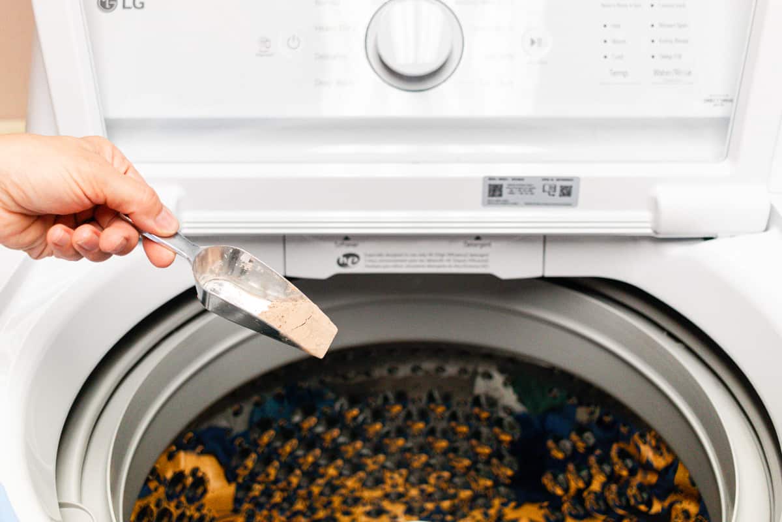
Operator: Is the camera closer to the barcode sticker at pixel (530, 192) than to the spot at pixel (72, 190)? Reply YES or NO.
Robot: NO
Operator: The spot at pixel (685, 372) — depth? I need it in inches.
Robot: 34in
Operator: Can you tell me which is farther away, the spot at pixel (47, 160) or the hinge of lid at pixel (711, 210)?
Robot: the hinge of lid at pixel (711, 210)
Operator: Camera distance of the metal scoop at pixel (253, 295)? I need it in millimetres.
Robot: 781mm
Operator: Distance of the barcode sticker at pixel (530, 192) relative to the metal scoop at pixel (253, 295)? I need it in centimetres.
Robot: 25cm
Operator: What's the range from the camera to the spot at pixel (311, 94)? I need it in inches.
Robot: 33in
